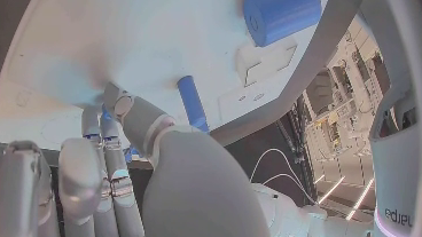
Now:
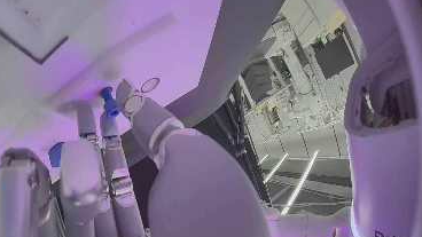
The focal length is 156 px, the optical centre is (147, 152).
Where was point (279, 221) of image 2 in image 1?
[325, 222]
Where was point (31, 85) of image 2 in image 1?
[220, 87]
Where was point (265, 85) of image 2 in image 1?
[326, 97]
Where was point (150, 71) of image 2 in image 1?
[261, 89]
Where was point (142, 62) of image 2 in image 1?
[260, 85]
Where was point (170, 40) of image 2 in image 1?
[274, 76]
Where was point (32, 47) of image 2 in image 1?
[247, 79]
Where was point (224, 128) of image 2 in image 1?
[286, 135]
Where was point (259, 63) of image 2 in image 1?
[322, 73]
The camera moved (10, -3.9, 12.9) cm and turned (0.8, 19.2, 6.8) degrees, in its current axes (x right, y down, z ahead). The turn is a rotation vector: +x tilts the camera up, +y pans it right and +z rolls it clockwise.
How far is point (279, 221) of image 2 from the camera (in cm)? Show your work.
In image 1: (325, 222)
Lens distortion: too large to triangulate
Depth by eye: about 33.0 cm
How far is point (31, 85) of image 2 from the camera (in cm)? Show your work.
In image 1: (220, 87)
Lens distortion: too large to triangulate
Depth by eye: about 8.3 cm
